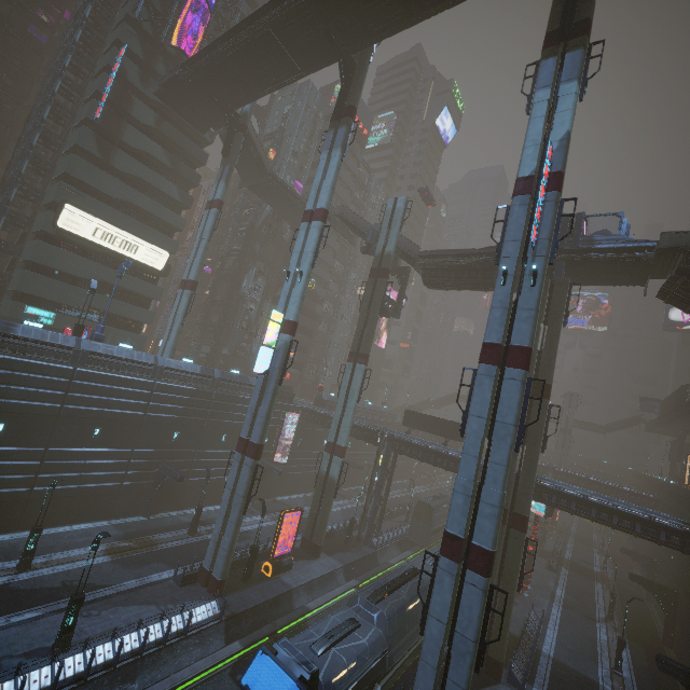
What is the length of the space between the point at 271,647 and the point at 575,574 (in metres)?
42.6

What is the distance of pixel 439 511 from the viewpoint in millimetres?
43500

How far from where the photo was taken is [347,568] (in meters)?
31.6

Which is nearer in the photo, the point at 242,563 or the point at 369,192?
the point at 242,563

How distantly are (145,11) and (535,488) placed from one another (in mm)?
60867

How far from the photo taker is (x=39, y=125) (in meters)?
33.9

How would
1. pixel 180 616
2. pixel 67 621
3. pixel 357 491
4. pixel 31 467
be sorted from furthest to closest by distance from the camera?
1. pixel 357 491
2. pixel 31 467
3. pixel 180 616
4. pixel 67 621

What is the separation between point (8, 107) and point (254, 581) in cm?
6868

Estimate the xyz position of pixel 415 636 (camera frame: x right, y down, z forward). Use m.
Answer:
(4.25, 17.55, 20.77)

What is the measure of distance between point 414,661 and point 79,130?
52.9 m

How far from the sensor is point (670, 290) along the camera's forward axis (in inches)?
944

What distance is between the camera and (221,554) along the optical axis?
23172 mm

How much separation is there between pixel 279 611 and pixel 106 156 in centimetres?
4408

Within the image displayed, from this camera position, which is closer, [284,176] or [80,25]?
[80,25]

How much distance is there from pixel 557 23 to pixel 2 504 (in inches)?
1792

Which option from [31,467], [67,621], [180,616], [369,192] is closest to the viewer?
[67,621]

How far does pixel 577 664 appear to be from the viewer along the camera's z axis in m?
25.6

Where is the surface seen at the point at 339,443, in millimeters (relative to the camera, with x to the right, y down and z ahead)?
(-563, 9373, 32781)

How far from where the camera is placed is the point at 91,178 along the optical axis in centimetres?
3438

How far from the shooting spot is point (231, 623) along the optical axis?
21344 millimetres

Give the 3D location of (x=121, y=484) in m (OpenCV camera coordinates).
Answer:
(-18.96, 11.83, 29.23)

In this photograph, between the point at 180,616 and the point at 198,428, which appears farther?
the point at 198,428

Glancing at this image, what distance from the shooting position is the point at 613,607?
34062 mm
